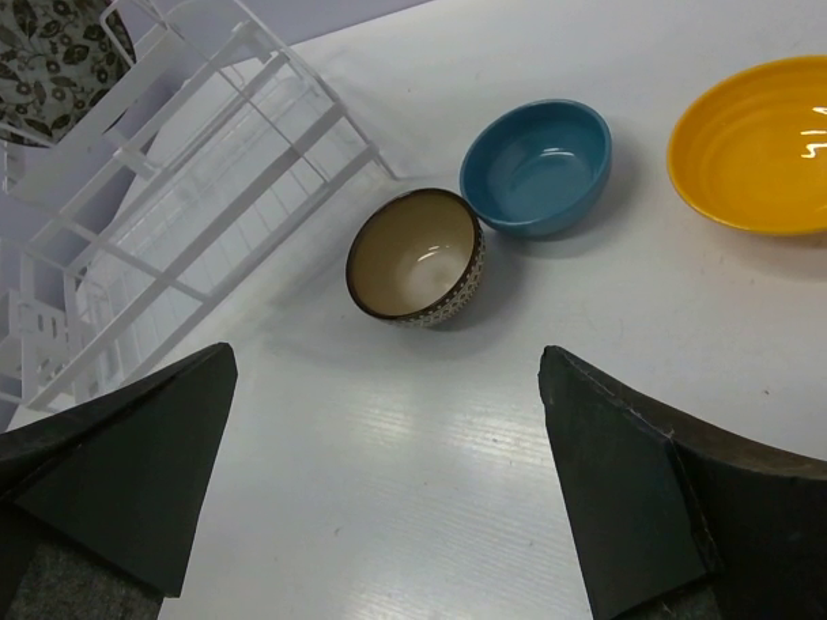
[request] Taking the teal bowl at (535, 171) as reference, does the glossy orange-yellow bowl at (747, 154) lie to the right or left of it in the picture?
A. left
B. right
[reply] B
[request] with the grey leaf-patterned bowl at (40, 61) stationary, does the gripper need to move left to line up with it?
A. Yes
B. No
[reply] A
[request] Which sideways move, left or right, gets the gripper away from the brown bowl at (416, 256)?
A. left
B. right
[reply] A
